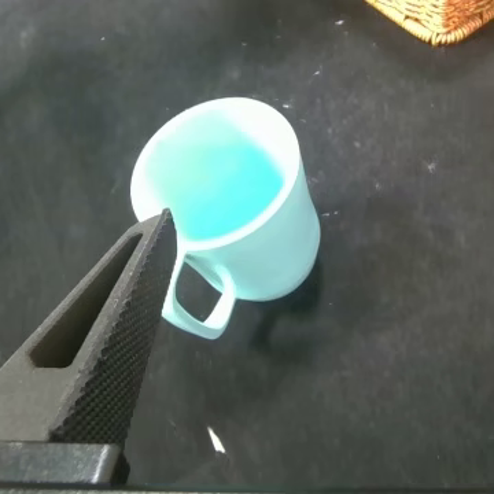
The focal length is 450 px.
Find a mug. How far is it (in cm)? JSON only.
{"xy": [220, 169], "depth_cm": 24.3}
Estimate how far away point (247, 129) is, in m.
0.22
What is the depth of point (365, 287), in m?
0.26
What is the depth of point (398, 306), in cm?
25.2
